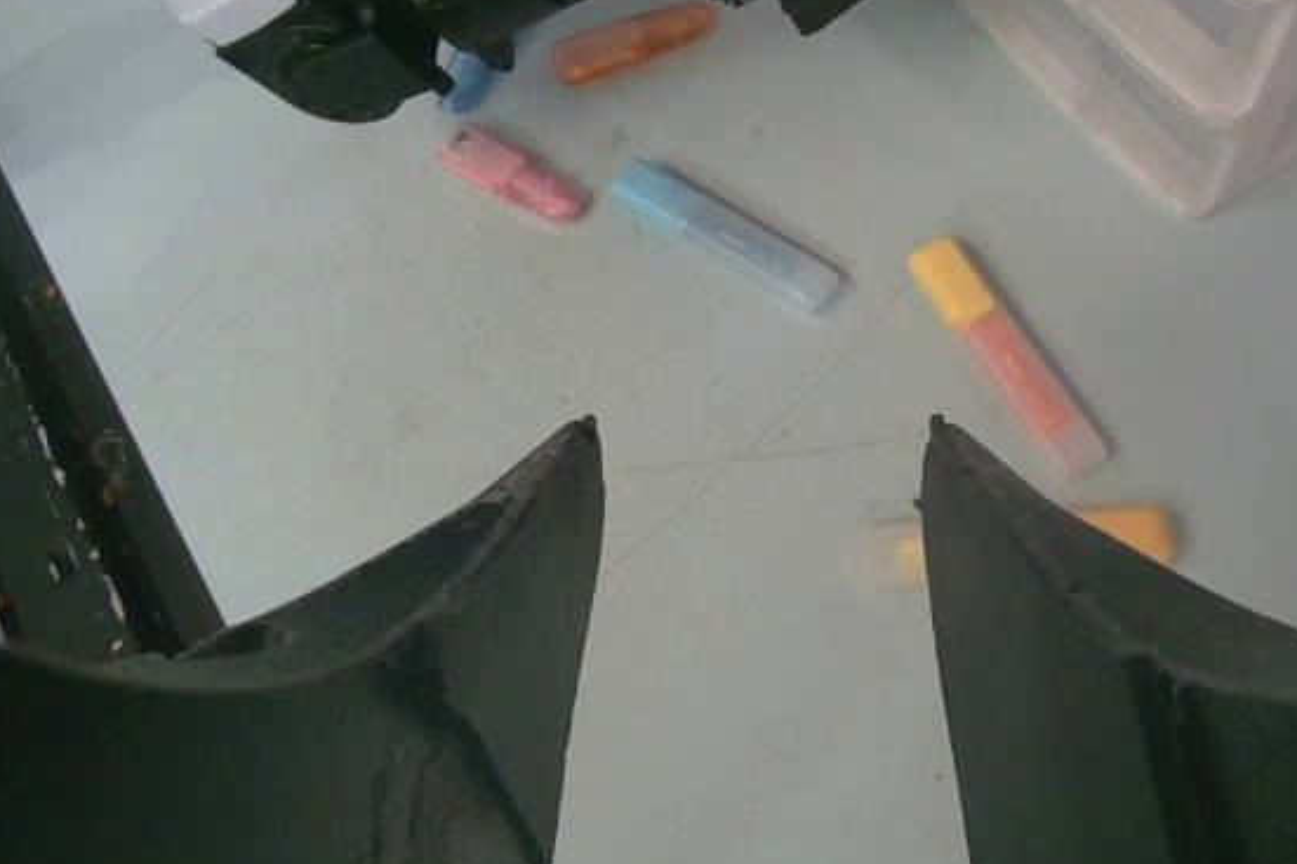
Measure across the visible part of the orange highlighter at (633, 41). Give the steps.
Actual span ≈ 8.8 cm
Edge pixels: (554, 68), (717, 14)
Span in the image = √((717 − 554)² + (68 − 14)²) = 172 px
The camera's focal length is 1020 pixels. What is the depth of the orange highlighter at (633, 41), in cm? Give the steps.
Distance from the camera = focal length × actual span ÷ span in the image = 1020 × 8.8 ÷ 172 = 52.2 cm
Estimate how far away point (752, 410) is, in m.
0.429
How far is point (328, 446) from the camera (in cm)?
45.3
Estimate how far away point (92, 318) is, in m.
0.507
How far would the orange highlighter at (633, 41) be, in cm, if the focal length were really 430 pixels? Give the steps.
Distance from the camera = focal length × actual span ÷ span in the image = 430 × 8.8 ÷ 172 = 22.0 cm
